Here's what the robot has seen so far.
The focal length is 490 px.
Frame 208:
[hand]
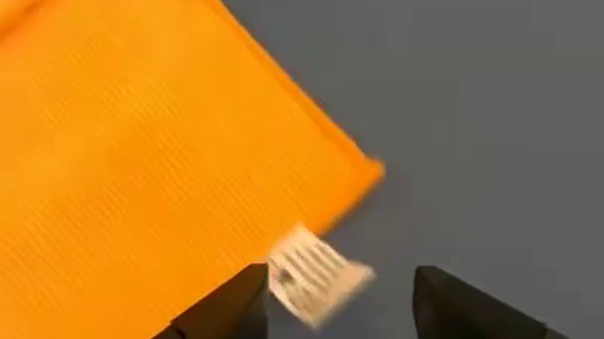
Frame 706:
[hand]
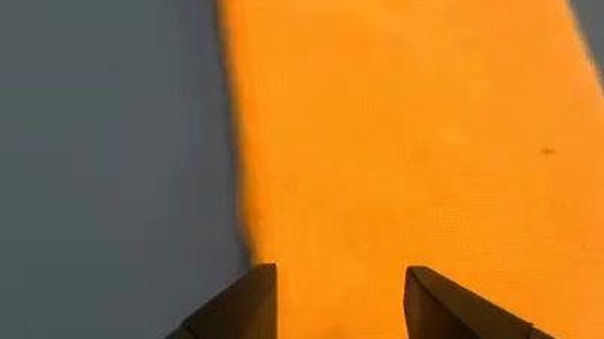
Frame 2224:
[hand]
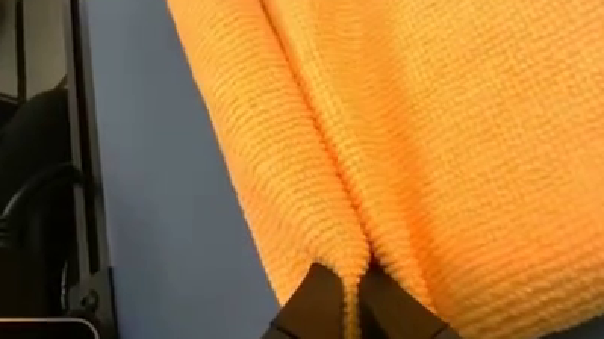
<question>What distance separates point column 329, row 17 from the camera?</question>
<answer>13.3cm</answer>
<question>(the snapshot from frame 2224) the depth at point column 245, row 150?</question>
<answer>12.0cm</answer>
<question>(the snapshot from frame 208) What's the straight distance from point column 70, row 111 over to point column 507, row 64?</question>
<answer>16.6cm</answer>
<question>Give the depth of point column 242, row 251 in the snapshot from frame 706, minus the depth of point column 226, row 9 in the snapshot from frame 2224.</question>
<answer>2.6cm</answer>
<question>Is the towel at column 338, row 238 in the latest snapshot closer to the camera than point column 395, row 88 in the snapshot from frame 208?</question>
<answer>yes</answer>
